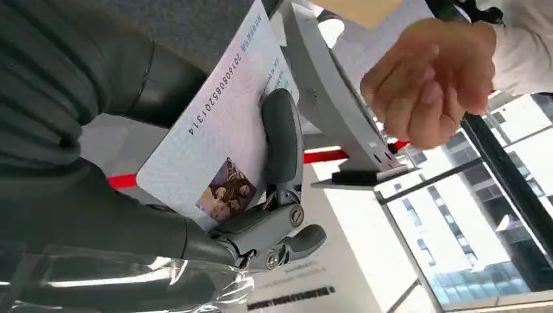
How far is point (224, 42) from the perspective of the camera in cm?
154.9

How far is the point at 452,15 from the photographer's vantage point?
0.889m

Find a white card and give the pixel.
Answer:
(216,147)

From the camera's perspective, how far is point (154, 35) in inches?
51.82

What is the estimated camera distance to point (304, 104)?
1401mm

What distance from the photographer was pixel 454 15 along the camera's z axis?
89.1 centimetres

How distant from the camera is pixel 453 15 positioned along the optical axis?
2.917 ft
